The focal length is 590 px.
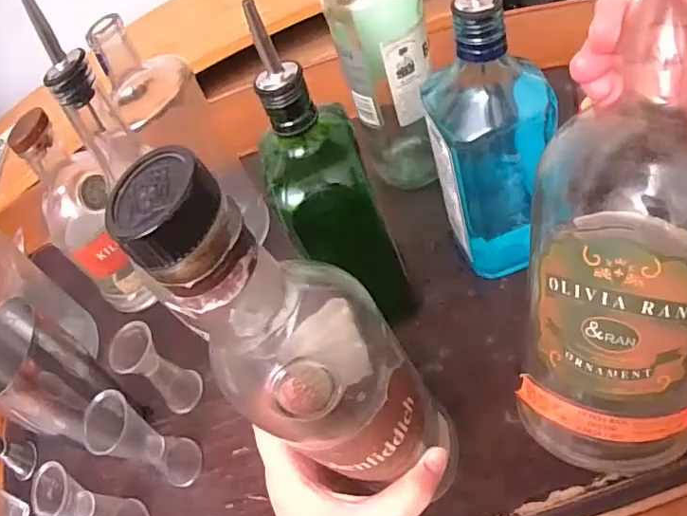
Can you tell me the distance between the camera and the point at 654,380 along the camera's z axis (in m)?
0.192

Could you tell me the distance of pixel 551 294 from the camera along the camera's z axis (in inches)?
8.31

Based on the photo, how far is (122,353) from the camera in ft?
1.433

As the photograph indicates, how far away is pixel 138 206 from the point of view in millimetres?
153

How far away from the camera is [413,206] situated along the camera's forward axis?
1.765 ft

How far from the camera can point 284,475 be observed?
30.6 centimetres
